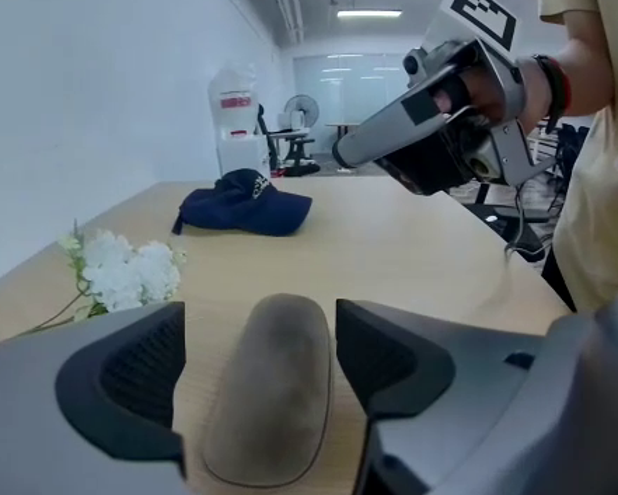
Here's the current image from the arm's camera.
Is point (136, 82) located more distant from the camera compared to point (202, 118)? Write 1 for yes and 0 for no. 0
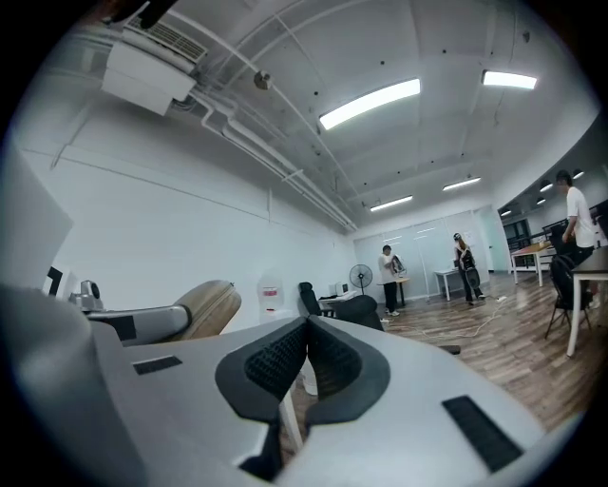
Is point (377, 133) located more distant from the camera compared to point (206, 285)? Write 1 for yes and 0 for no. 1
